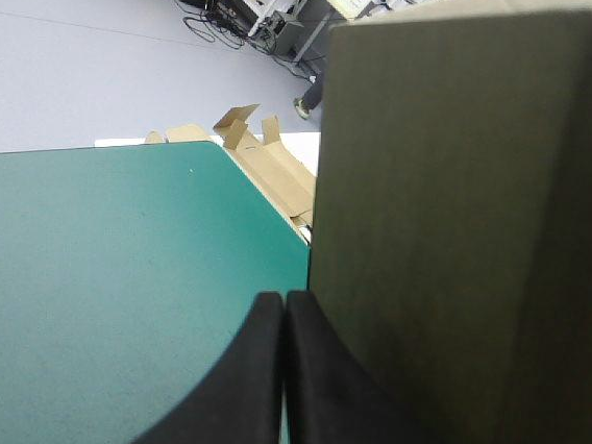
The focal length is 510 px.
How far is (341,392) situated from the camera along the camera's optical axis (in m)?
0.078

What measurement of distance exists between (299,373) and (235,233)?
2.484 feet

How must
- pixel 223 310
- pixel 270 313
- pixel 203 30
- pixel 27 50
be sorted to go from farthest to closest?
pixel 203 30
pixel 27 50
pixel 223 310
pixel 270 313

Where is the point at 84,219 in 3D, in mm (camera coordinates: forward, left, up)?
(653, 268, 4)

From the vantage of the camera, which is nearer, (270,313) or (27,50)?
(270,313)

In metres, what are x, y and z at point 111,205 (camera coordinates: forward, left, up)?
(0.701, 0.253, 0.022)

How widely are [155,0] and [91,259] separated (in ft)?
11.608

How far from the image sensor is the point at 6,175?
2.042 ft

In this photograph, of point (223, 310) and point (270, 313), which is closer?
point (270, 313)

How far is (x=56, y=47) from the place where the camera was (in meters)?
2.420

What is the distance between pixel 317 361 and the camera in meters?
0.087

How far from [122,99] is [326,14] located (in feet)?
8.773

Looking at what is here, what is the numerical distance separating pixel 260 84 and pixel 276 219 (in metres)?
3.010

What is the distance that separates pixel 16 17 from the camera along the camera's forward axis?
7.788 ft

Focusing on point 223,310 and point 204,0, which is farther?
point 204,0

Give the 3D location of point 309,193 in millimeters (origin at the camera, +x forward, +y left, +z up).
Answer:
(1598, -40, 89)

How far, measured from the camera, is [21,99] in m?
2.002

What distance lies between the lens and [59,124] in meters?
2.051

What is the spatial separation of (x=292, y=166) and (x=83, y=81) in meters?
1.299

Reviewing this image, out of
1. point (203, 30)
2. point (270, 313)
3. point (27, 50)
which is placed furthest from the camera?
point (203, 30)

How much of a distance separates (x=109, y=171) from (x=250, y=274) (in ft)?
0.850

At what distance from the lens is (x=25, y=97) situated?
6.659 ft

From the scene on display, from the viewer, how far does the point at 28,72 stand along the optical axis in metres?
2.149
